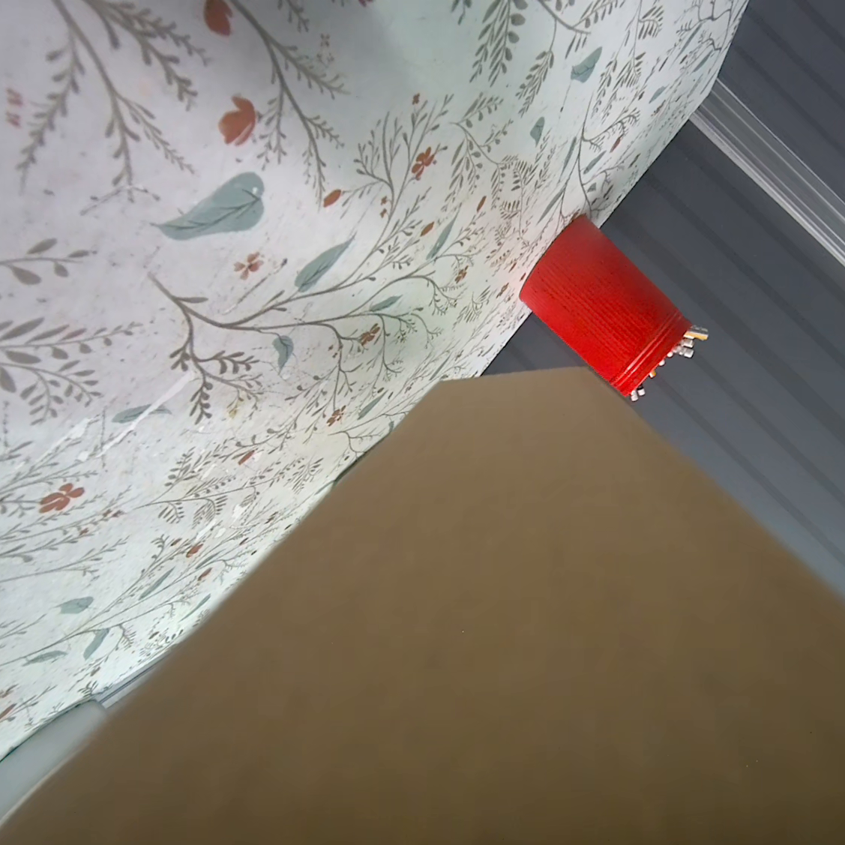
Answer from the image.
What move in the plane perpendicular to the gripper's axis makes the tool tip face the cardboard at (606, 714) head-on in m? No need to be exact. Use signs: + is left and up.
(-0.01, 0.03)
